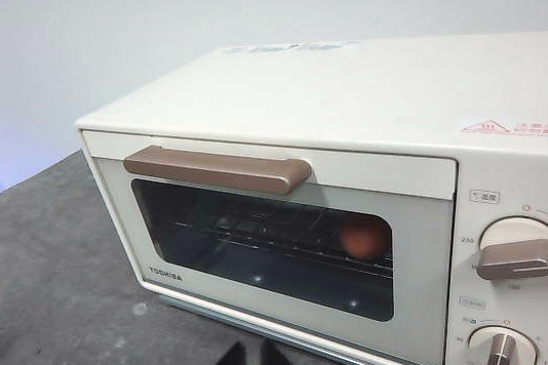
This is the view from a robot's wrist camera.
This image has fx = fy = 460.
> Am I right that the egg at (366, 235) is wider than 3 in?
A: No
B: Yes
A: No
